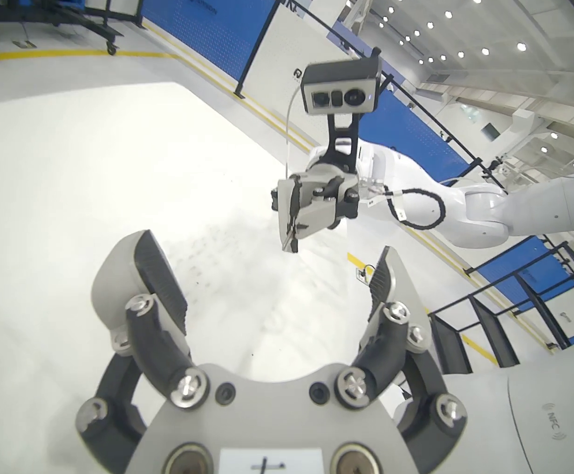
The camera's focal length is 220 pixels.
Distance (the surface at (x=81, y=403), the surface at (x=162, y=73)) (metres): 2.85
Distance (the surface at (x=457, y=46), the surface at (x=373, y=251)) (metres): 6.41
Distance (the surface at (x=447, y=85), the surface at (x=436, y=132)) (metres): 4.49
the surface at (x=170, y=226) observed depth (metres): 0.28
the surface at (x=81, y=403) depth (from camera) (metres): 0.15
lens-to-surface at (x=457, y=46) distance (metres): 5.26
